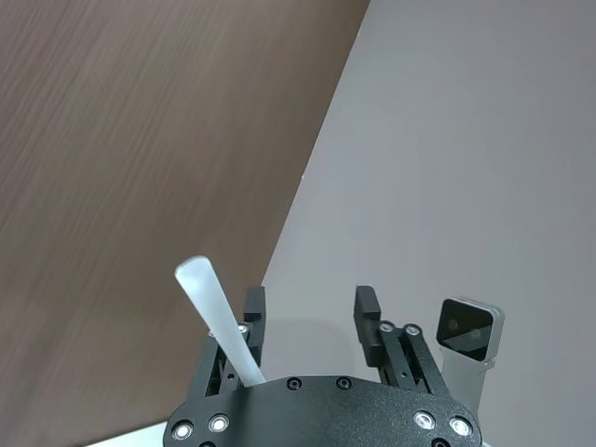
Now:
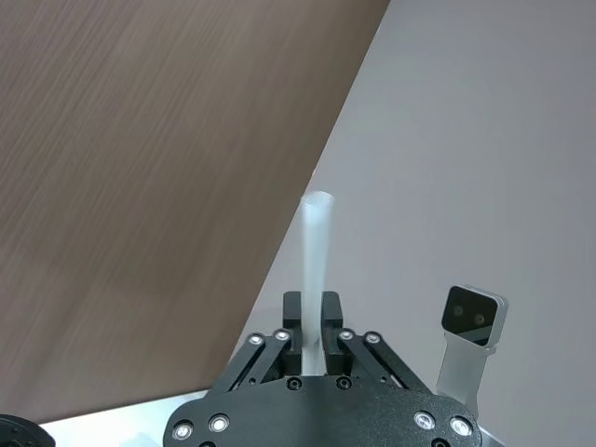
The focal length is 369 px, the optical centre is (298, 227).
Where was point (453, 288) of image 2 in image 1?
[446, 301]
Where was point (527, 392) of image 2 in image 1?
[529, 393]
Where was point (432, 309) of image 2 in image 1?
[428, 313]
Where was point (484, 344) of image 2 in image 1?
[482, 358]
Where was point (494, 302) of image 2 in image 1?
[490, 314]
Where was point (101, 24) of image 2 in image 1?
[65, 44]
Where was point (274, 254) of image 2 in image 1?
[265, 265]
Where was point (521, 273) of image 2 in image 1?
[515, 272]
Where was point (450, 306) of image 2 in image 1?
[444, 320]
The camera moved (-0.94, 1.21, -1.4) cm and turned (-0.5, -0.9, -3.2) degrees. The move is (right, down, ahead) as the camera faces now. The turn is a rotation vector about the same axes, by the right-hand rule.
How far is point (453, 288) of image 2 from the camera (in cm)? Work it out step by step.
In image 1: (446, 301)
Lens distortion: small
With the camera's turn undone = (446, 301) rotated by (0.5, 0.9, 3.2) degrees = (448, 306)
Disparity in y = 306 - 288 = 18 px
Pixels from centre = 306 - 227 = 79 px
Depth = (focal length * move down - pixels from centre * move ahead) / disparity = (369 * 1.21 - 79 * (-1.4)) / 18 = (446.49 - (-110.6)) / 18 = 557.09 / 18 = 30.9 cm
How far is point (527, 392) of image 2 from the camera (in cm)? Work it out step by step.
In image 1: (529, 393)
Lens distortion: small
With the camera's turn undone = (529, 393) rotated by (0.5, 0.9, 3.2) degrees = (527, 404)
Disparity in y = 404 - 392 = 12 px
Pixels from centre = 404 - 227 = 177 px
Depth = (focal length * move down - pixels from centre * move ahead) / disparity = (369 * 1.21 - 177 * (-1.4)) / 12 = (446.49 - (-247.8)) / 12 = 694.29 / 12 = 57.9 cm
